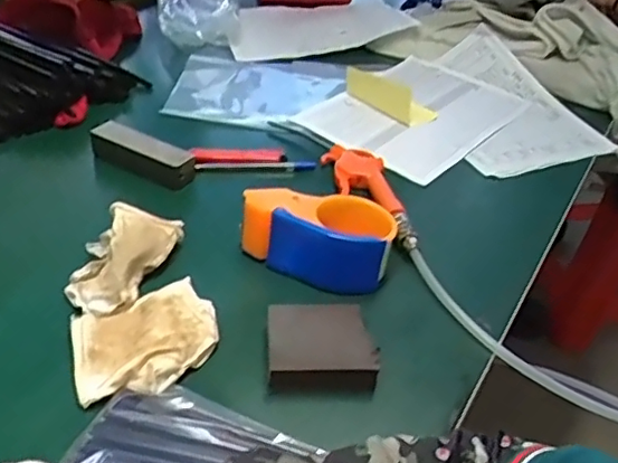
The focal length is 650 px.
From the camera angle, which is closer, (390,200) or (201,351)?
(201,351)

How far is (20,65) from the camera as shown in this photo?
0.796 m

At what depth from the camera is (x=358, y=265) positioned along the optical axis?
0.577 meters

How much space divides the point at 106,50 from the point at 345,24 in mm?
440

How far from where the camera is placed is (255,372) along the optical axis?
51.5 centimetres

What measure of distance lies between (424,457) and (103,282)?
1.055 ft

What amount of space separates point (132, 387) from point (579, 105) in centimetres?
81.8

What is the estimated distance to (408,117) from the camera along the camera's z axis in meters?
0.897

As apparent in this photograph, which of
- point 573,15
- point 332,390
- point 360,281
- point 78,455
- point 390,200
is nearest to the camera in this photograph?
point 78,455

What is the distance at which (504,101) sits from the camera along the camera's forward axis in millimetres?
1018

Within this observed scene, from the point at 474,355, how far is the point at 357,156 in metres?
0.301

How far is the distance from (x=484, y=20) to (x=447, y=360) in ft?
2.557

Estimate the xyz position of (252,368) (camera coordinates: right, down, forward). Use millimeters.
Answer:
(-46, 109, 517)

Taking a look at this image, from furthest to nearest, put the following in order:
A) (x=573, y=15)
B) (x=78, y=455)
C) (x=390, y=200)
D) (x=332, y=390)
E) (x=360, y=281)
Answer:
(x=573, y=15) → (x=390, y=200) → (x=360, y=281) → (x=332, y=390) → (x=78, y=455)

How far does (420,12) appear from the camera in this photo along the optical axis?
114.2cm

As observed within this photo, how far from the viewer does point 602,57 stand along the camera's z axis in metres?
1.058

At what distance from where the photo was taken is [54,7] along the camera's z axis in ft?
3.043

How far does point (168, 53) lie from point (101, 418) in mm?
701

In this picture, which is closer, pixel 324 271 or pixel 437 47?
pixel 324 271

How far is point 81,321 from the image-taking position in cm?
51.2

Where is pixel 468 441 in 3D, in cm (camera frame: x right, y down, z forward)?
(8.3, 10.8, 33.3)

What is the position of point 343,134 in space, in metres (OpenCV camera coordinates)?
(0.051, -0.143, 0.959)

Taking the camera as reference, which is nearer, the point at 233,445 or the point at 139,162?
the point at 233,445
